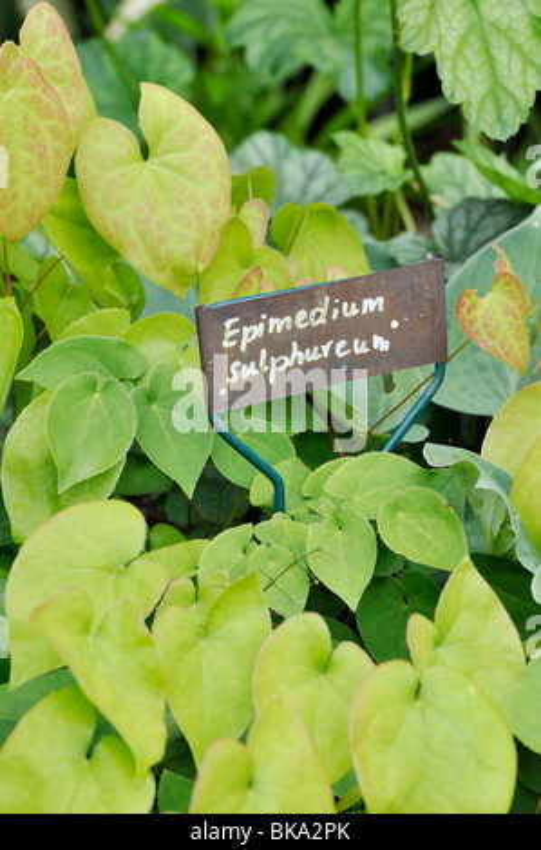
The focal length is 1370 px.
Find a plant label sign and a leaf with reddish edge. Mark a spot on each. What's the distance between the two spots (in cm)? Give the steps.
Plant label sign: at (322, 335), depth ≈ 45.7 cm
Leaf with reddish edge: at (158, 188), depth ≈ 47.7 cm
Offset across the image ≈ 7.7 cm
Depth offset = 47.7 − 45.7 = 2.0 cm
Straight-line distance = √(offset across the image² + depth offset²) = √(7.7² + 2.0²) = 8.0 cm
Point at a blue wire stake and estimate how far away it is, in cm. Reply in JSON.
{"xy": [254, 462], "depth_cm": 46.2}
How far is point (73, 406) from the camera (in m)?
0.46
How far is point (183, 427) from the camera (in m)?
0.47
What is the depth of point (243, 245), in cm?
50.1
